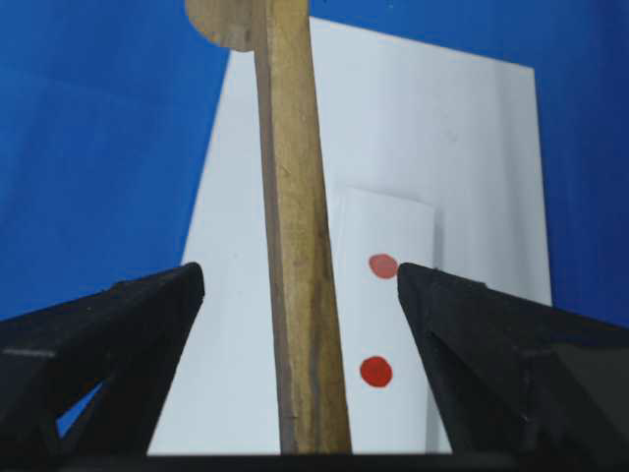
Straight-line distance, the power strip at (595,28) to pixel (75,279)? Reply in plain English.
This photo doesn't show any power strip.
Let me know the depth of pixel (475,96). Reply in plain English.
Pixel (475,96) lies at roughly 46.5cm from the camera.
